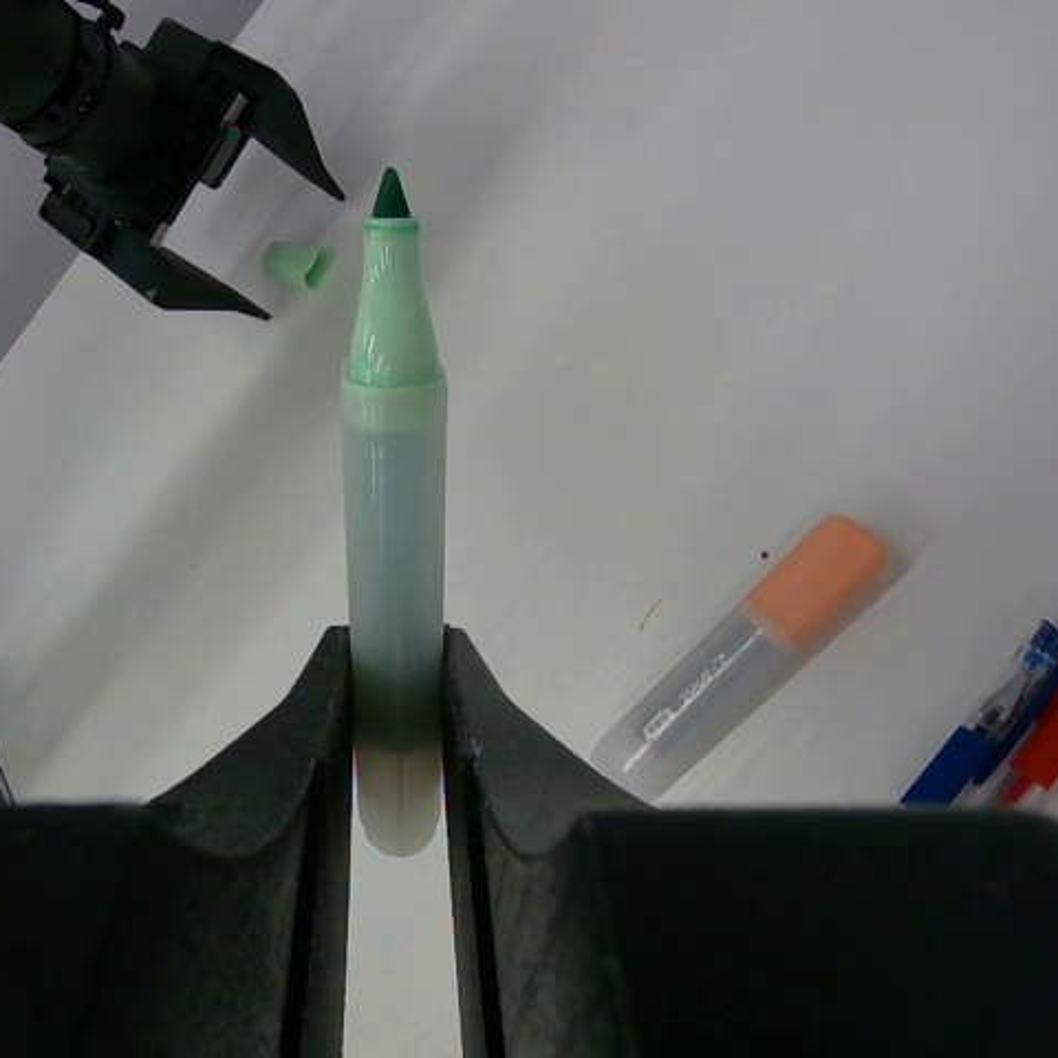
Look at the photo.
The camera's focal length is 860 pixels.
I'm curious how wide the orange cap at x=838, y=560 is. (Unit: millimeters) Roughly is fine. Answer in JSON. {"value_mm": 24}
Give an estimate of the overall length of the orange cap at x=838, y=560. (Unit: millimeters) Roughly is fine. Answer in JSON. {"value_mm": 44}
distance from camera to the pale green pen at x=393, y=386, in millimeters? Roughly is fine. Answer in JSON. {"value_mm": 109}
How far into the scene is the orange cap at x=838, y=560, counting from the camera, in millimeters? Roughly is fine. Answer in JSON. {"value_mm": 273}
